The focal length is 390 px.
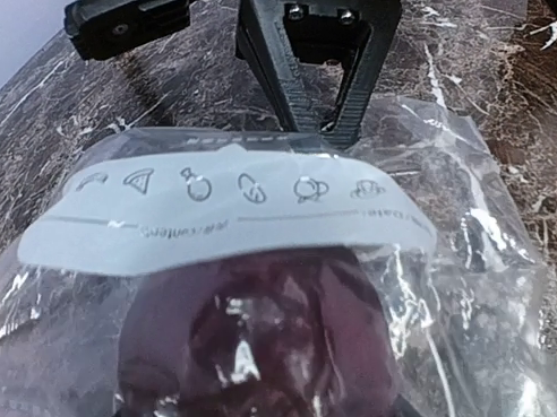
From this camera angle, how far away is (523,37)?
227 mm

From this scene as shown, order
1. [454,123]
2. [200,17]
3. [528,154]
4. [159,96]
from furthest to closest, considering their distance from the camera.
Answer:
1. [200,17]
2. [159,96]
3. [454,123]
4. [528,154]

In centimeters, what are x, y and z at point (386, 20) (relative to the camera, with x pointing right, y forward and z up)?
(4.5, 14.2, 7.6)

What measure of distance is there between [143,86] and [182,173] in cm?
25.1

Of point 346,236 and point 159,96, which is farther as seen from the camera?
point 159,96

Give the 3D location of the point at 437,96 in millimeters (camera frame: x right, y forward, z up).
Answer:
(93, 208, 65)

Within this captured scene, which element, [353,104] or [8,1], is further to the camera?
[8,1]

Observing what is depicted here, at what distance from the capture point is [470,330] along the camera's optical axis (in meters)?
0.120

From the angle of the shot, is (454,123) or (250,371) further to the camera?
(454,123)

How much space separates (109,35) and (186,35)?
0.778ft

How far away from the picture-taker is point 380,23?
0.142m

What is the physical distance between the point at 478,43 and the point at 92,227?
266 mm

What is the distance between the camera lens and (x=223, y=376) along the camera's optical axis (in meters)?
0.070

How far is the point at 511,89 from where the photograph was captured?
0.649 ft

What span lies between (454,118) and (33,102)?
1.413 feet

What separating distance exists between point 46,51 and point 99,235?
23.32 inches

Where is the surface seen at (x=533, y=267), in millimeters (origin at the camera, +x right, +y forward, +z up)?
(104, 133, -23)

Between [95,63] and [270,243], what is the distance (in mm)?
405

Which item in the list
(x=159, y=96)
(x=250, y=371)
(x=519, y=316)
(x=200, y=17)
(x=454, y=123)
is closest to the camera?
(x=250, y=371)

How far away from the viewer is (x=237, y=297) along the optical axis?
77mm

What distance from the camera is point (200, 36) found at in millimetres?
343

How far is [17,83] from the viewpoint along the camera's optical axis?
0.456 m

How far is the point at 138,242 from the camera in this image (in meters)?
0.084
